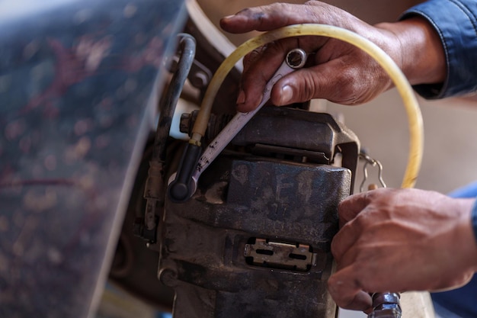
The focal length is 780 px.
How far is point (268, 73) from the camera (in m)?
0.554
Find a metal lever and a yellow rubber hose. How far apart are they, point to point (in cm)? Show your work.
Metal lever: pixel (227, 134), depth: about 55.6 cm
Yellow rubber hose: pixel (350, 40), depth: about 52.6 cm
Difference in the image plane: about 10.4 cm
Depth difference = 55.6 - 52.6 = 3.0 cm
Distance = sqrt(difference in the image plane^2 + depth difference^2) = sqrt(10.4^2 + 3.0^2) = 10.8 cm
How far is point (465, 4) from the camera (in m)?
0.649
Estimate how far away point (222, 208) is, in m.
0.544
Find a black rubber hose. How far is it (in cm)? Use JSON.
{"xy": [173, 95], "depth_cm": 57.1}
